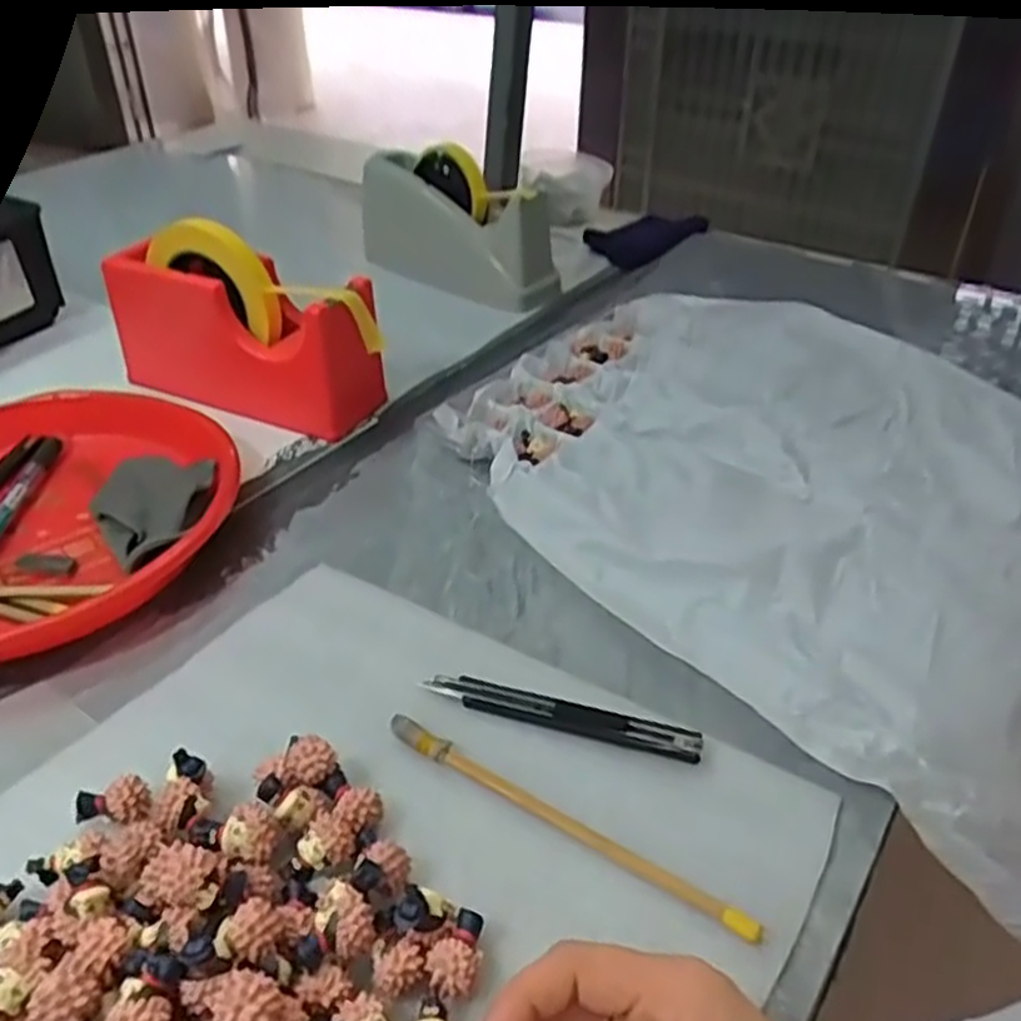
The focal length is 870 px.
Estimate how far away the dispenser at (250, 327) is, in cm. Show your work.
Edges: (104, 282), (383, 365)
Real size ≈ 21.9 cm
Size in the image = sqrt((383 - 104)^2 + (365 - 282)^2) = 291 px
Depth = focal length * real size / size in the image = 870 * 21.9 / 291 = 65.5 cm
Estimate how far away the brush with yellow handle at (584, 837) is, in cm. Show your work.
Edges: (391, 721), (763, 938)
Real size ≈ 18.8 cm
Size in the image = sqrt((763 - 391)^2 + (938 - 721)^2) = 431 px
Depth = focal length * real size / size in the image = 870 * 18.8 / 431 = 37.9 cm
